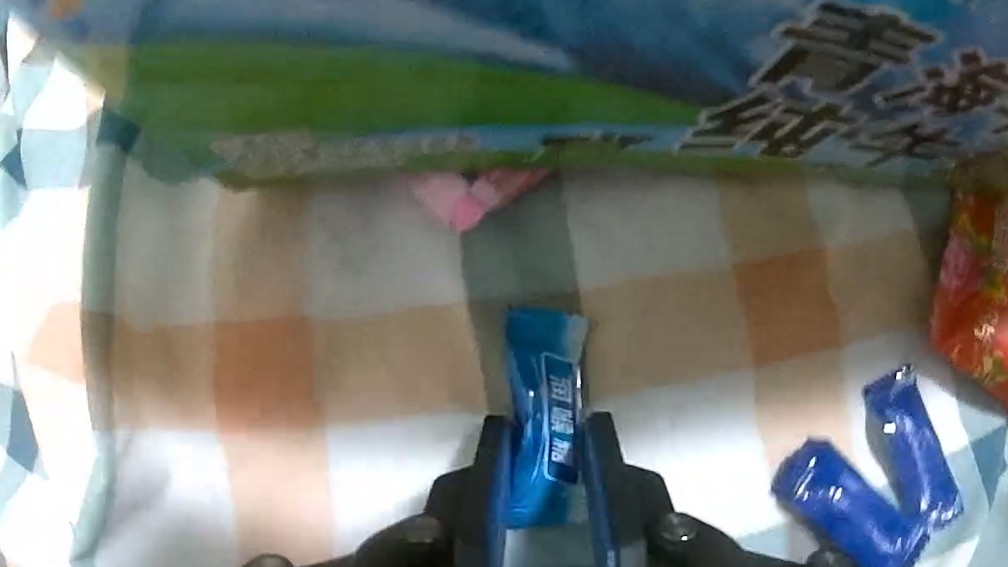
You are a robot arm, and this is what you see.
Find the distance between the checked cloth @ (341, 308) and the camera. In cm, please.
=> 12.8 cm
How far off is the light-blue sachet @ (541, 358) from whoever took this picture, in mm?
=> 121 mm
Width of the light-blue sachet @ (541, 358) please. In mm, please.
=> 16 mm
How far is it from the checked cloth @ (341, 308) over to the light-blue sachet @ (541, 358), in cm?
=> 5.4 cm
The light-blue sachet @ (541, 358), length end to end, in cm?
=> 5.3 cm
